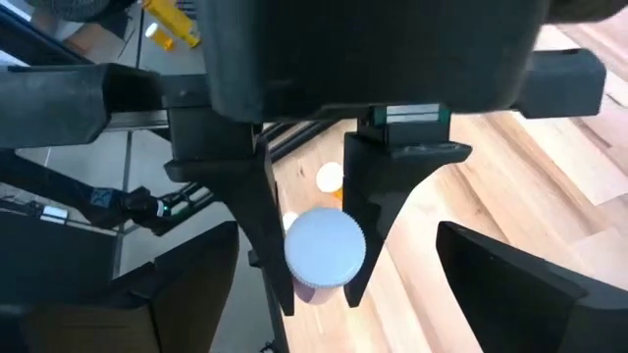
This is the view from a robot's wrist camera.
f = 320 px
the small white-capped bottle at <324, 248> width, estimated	3 cm
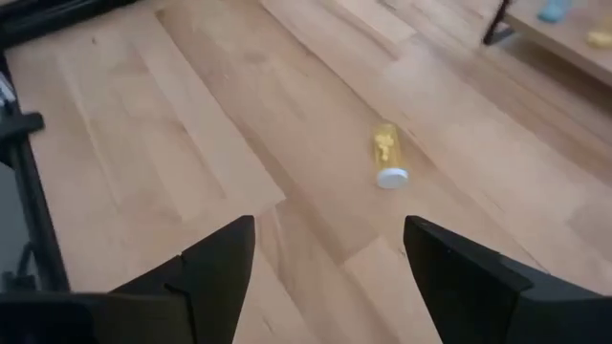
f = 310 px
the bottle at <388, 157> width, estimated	3 cm
